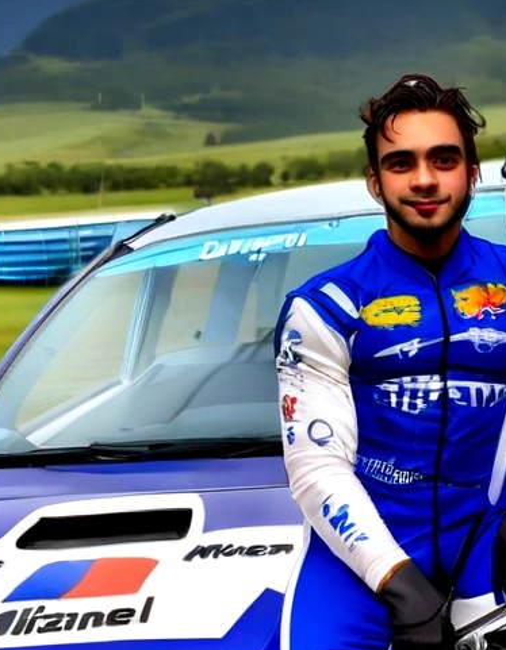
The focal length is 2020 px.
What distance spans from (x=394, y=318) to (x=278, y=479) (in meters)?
0.71

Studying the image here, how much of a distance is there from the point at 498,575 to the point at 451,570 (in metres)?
0.10

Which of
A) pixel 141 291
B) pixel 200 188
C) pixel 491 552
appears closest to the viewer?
pixel 491 552

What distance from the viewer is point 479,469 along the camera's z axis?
3940 millimetres

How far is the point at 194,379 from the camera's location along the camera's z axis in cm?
519

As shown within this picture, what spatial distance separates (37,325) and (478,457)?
1.80m

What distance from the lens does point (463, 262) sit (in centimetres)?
397

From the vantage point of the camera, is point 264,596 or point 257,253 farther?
point 257,253

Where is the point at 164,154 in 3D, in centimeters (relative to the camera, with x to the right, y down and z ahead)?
(-330, -636, 7554)

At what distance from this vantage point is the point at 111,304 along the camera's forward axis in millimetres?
5519

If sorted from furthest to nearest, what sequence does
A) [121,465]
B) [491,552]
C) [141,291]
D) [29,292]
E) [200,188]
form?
[200,188] → [29,292] → [141,291] → [121,465] → [491,552]

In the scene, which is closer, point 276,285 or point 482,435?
point 482,435

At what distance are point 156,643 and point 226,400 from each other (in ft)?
4.54

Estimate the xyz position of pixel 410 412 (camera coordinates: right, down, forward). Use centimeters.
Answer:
(30, 17, 388)

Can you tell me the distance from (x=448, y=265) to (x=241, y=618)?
81 cm

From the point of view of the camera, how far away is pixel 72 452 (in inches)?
190

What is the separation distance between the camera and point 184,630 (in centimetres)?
369

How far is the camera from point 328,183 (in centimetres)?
579

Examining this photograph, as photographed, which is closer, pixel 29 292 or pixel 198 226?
pixel 198 226

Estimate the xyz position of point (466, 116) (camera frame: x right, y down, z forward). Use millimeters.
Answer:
(425, -415, 4027)

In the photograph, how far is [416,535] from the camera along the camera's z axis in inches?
152

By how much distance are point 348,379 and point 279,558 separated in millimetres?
381

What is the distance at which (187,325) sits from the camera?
5.57m
